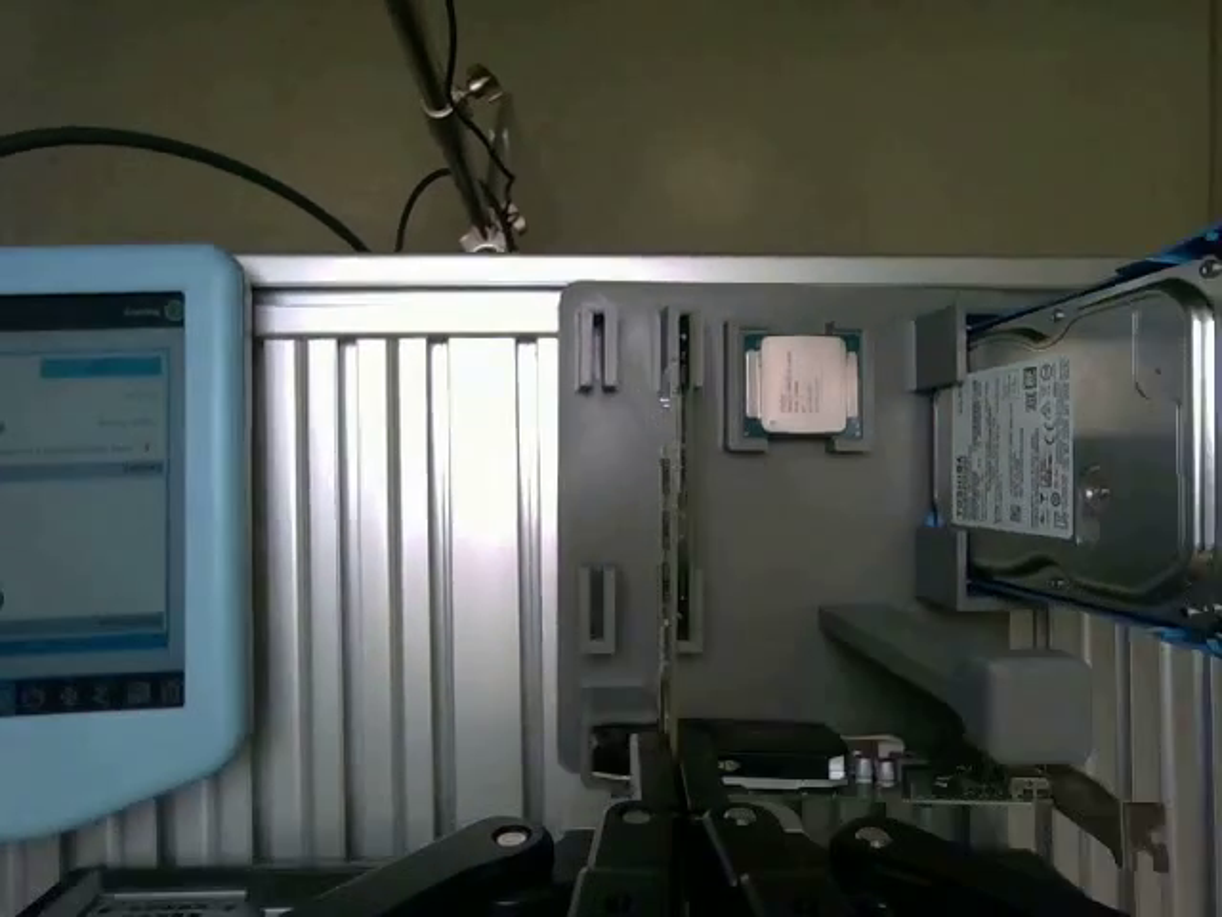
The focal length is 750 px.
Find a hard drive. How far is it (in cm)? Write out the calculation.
Position in the image: (1075, 463)
Edge pixels: (1077, 297), (1077, 602)
Apparent size = 602 − 297 = 305 px
True size ≈ 10.1 cm
Depth = focal length × true size ÷ apparent size = 750 × 10.1 ÷ 305 = 24.8 cm
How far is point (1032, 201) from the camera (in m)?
1.246
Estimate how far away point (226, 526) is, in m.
0.292
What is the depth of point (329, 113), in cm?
117.0
